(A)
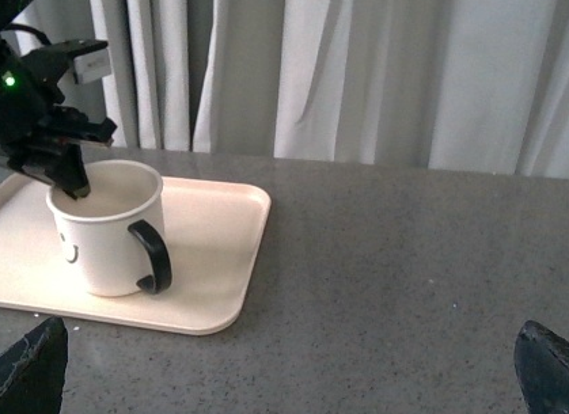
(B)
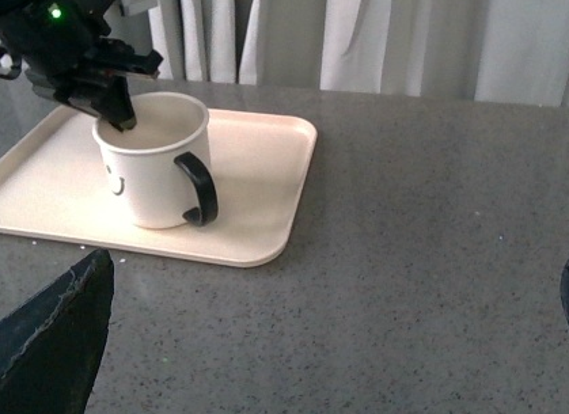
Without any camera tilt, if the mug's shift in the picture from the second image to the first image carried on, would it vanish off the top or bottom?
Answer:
bottom
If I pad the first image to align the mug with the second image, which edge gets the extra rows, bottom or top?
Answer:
bottom
